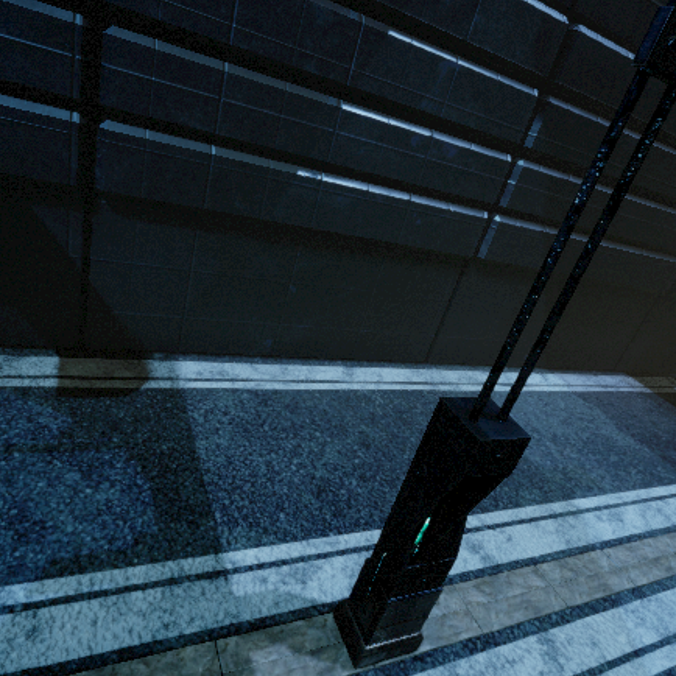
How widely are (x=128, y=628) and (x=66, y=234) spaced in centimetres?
460

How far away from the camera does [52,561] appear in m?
4.24

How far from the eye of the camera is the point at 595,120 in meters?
8.21

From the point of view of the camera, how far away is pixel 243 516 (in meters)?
5.24

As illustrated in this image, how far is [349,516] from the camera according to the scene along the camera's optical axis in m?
5.65

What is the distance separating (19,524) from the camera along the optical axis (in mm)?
4476

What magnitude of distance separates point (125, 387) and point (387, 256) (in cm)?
443

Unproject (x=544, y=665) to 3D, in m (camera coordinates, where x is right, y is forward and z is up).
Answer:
(1.98, 4.59, -3.14)

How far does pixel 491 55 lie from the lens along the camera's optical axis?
7.02 meters

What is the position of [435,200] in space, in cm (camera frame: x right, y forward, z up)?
(154, 789, 215)

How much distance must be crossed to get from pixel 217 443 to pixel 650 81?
8.85m

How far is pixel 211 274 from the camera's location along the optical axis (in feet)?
23.8

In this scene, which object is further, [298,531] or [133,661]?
[298,531]

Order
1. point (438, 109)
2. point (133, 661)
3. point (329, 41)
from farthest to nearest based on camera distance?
point (438, 109) → point (329, 41) → point (133, 661)

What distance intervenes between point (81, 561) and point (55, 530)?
1.44 feet

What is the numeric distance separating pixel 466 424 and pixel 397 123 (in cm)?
517

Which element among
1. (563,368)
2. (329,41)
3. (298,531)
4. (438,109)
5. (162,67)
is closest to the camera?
(298,531)

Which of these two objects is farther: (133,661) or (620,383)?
(620,383)

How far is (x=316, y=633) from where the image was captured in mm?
4263

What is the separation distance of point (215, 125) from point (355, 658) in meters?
5.83

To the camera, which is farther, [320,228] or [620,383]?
[620,383]

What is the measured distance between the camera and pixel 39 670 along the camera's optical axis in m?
3.53

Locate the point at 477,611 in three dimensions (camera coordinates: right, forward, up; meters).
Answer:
(1.42, 4.92, -2.79)
